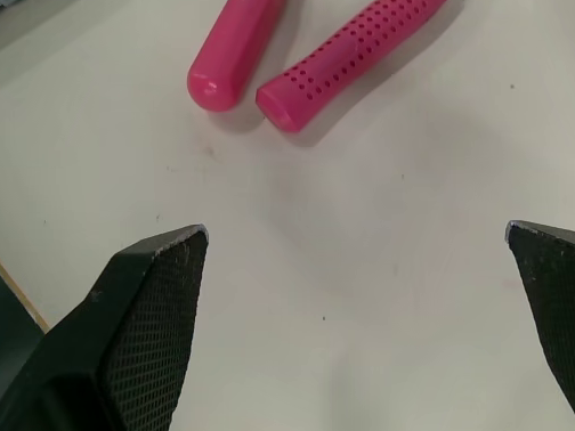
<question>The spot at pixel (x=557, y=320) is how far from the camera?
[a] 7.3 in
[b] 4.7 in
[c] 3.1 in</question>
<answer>c</answer>
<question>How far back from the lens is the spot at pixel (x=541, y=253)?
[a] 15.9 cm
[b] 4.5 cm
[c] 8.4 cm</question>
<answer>c</answer>
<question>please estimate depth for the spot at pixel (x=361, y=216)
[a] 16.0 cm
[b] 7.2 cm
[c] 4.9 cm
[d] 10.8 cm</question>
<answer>a</answer>
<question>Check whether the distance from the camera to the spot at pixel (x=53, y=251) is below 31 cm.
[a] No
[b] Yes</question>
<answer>b</answer>
